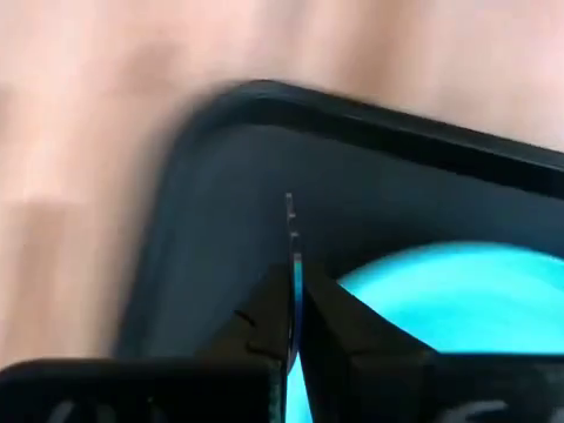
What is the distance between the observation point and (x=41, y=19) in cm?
23.5

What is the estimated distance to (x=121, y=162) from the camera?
0.237 metres

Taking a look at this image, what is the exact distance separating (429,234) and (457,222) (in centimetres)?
1.8

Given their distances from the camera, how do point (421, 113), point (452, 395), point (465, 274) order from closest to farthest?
1. point (452, 395)
2. point (465, 274)
3. point (421, 113)

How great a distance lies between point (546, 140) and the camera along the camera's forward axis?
0.791 ft

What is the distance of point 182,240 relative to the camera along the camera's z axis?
9.21 inches

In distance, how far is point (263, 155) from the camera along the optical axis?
0.768 ft

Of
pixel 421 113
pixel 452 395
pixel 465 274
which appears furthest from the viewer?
pixel 421 113

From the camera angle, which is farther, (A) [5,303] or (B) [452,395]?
(A) [5,303]

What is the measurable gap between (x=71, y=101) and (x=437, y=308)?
260 mm

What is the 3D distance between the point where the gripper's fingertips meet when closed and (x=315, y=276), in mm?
15

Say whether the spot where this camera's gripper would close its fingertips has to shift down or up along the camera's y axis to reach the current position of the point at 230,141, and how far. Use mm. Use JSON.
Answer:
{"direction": "up", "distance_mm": 62}

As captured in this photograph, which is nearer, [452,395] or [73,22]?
[452,395]

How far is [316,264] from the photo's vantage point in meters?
0.236

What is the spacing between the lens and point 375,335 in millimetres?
66

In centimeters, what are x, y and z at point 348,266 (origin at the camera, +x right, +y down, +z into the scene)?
(4.0, 3.3, 23.6)

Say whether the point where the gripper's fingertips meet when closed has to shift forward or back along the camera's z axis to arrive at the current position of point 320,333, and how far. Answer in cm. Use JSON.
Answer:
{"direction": "back", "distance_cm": 3.6}

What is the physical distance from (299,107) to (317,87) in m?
0.025

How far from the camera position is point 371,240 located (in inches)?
9.29

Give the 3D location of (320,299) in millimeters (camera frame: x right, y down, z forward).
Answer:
(8, 18, 80)

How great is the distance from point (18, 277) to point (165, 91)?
15.5cm

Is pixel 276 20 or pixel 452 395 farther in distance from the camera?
pixel 276 20

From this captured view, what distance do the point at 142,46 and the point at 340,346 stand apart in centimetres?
23.6

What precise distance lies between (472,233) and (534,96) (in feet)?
0.300

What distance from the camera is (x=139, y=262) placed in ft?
0.736

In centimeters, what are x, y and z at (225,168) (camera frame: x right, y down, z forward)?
(-3.5, -2.6, 23.4)

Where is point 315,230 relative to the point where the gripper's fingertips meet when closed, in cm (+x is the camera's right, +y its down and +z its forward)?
(1.7, -0.7, 12.6)
